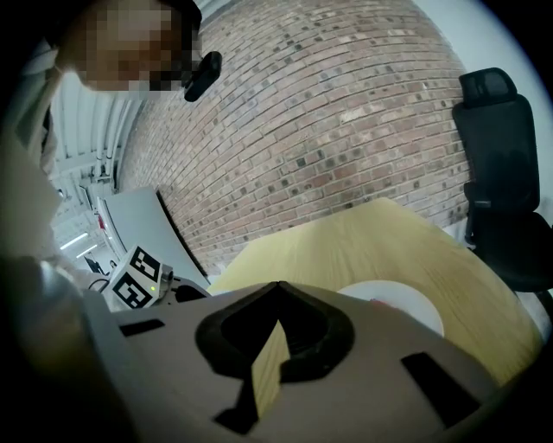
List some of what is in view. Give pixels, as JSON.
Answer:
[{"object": "black office chair", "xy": [502, 174]}]

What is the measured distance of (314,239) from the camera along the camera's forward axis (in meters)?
0.374

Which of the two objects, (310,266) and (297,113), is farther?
(297,113)

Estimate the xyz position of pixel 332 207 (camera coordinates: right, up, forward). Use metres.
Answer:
(0.286, 0.049, 0.653)

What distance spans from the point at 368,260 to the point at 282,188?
1.851 ft

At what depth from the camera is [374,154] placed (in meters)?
0.493

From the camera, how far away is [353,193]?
593mm

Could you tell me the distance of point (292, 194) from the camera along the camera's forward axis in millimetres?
695

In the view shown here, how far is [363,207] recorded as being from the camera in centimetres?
40.7

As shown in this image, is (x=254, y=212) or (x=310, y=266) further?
(x=254, y=212)

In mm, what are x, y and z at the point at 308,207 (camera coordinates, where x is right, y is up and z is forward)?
(169, 51, 692)

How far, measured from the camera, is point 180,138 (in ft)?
2.531

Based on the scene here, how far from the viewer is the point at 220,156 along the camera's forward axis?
2.412 ft

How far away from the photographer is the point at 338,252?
267 mm

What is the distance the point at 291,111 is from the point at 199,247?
52.40 inches

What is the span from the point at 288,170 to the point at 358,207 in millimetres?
387

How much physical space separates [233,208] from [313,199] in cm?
51.9

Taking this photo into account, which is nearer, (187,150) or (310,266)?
(310,266)
